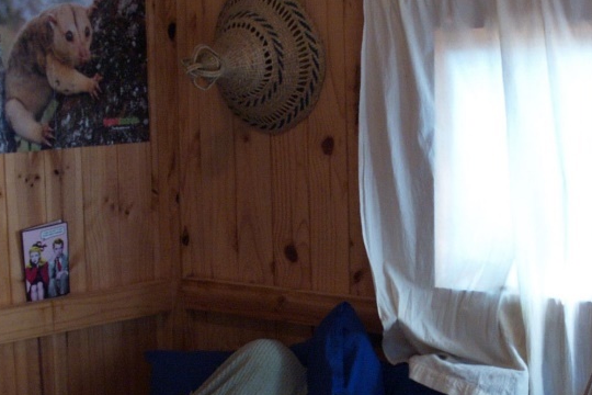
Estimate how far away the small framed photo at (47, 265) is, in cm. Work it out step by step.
Endpoints: (44, 224), (50, 298)
Physical size ≈ 19.4 cm
Size in pixels = √((50 − 44)² + (298 − 224)²) = 74 px
Focal length ≈ 1360 px
Depth = focal length × physical size / size in pixels = 1360 × 19.4 / 74 = 356.5 cm
